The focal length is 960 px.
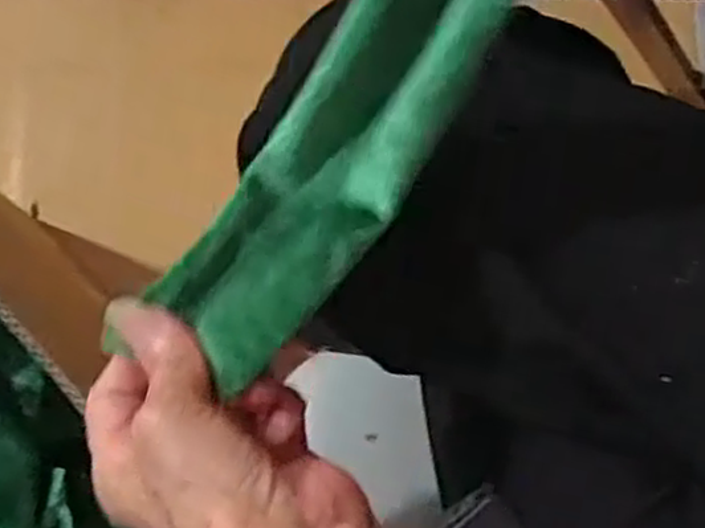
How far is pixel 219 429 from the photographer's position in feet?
0.963

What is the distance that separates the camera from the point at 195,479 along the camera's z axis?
28.2 centimetres

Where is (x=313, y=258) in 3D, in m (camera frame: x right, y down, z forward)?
(-0.013, -0.002, 0.321)

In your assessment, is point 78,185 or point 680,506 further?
point 78,185

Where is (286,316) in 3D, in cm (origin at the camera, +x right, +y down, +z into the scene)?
(-2.2, 1.8, 32.5)

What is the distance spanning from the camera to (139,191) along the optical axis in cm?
87.0

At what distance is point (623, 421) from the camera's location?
333mm

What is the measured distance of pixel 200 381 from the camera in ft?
1.033

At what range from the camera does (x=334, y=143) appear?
315 mm

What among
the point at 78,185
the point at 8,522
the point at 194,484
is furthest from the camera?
the point at 78,185

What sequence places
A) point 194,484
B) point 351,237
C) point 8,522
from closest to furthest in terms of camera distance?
point 194,484, point 351,237, point 8,522

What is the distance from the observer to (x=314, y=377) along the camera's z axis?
0.451 m

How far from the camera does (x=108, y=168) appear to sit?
0.878 metres

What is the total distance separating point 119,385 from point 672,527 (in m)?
0.202

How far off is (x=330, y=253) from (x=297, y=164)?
3.1 centimetres

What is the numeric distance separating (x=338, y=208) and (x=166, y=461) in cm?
9.6

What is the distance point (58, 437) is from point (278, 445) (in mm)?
357

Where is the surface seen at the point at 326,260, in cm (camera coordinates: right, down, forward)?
(-0.8, -0.1, 32.0)

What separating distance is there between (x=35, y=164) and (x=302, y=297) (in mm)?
664

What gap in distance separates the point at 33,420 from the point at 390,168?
41.8 centimetres

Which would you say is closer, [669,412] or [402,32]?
[402,32]

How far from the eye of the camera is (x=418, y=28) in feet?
0.947

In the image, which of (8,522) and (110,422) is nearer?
(110,422)
